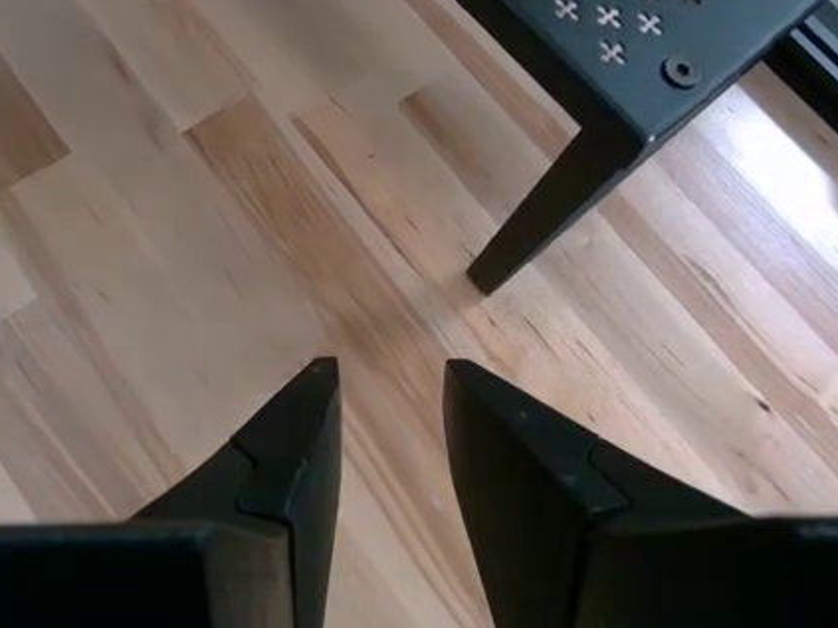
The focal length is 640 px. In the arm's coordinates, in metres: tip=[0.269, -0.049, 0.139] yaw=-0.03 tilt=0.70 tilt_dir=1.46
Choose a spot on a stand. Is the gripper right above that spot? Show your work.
Stand: pixel (646, 14)
Where the gripper would land: (345, 448)
Error right in the image ≈ 0.070 m
Error up in the image ≈ 0.100 m
Image right, in the arm's axes = (cos(yaw), sin(yaw)) = (cos(-0.03), sin(-0.03)) = (1.000, -0.030)
Image up, in the arm's axes = (-sin(yaw), cos(yaw)) = (0.030, 1.000)
Move = error right × image right + error up × image up = 0.070 × (1.000, -0.030) + 0.100 × (0.030, 1.000) = (0.073, 0.098) m
Target = tip + move = (0.269, -0.049) + (0.073, 0.098) = (0.342, 0.049) m
Length of the move = √(0.073² + 0.098²) = 0.122 m
Lined up (within 0.02 m)? 0.122 ≥ 0.02, so no
